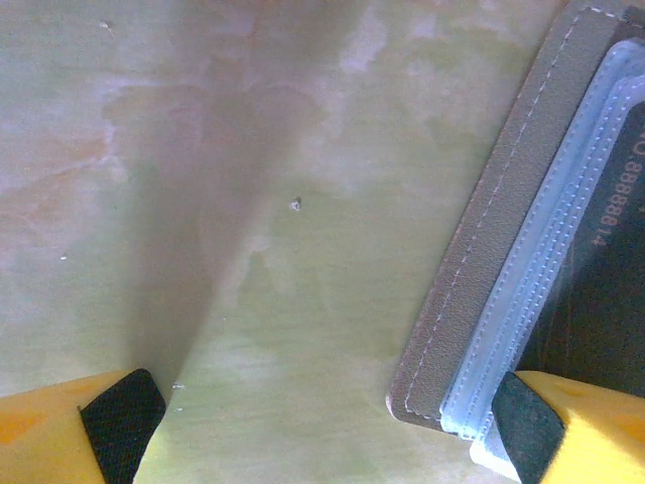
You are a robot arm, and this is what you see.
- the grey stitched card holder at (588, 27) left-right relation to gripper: Right
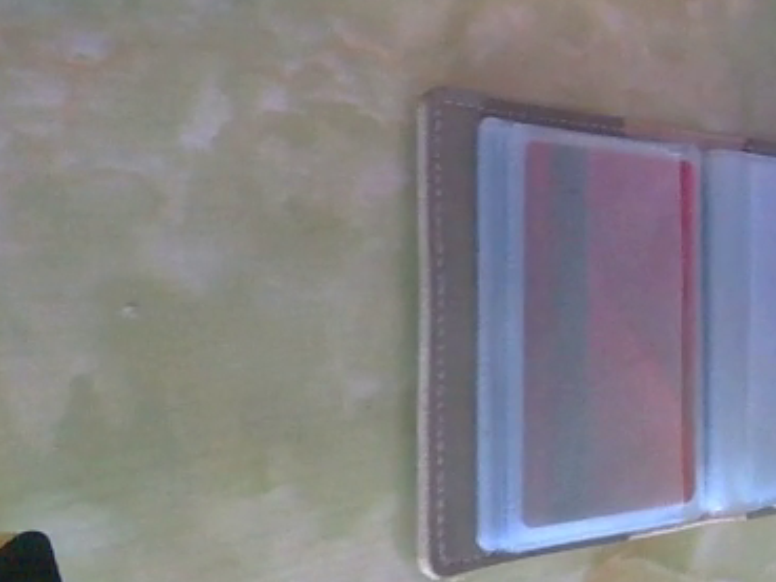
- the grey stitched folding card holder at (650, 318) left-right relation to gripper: Right
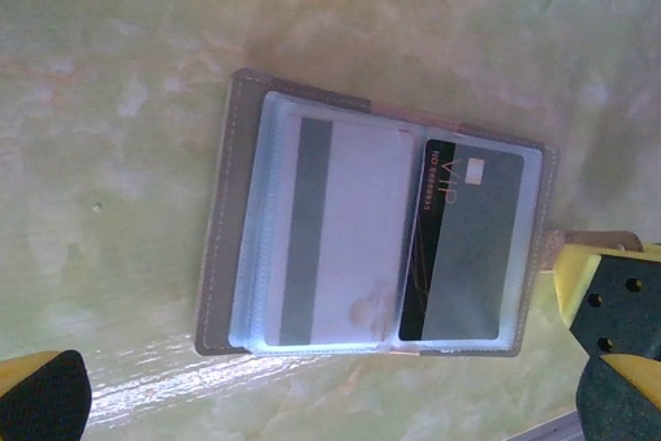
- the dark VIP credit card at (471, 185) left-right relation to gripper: Right
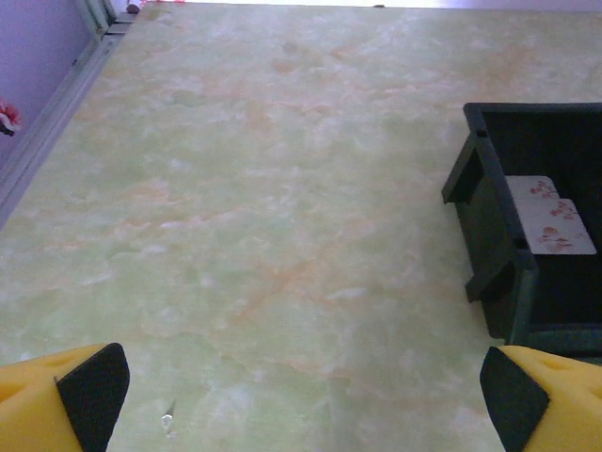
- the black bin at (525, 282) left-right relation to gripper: Right
